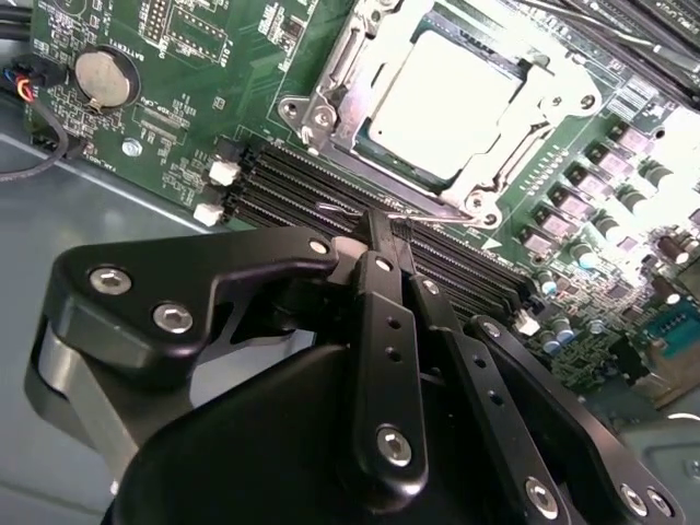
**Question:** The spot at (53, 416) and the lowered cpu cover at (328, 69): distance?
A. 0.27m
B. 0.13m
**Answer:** B. 0.13m

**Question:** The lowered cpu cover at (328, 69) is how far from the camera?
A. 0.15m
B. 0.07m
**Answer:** A. 0.15m

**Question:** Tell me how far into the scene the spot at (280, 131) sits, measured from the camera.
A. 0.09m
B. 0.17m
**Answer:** B. 0.17m

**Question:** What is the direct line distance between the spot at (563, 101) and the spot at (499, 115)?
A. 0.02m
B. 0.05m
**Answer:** A. 0.02m

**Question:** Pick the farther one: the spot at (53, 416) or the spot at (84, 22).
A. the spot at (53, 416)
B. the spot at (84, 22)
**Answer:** B. the spot at (84, 22)

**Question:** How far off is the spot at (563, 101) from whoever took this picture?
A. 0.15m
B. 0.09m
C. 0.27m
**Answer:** A. 0.15m

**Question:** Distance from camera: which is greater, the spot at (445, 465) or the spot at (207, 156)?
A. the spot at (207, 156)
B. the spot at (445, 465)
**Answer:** A. the spot at (207, 156)

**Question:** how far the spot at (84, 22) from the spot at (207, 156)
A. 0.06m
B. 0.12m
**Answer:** A. 0.06m

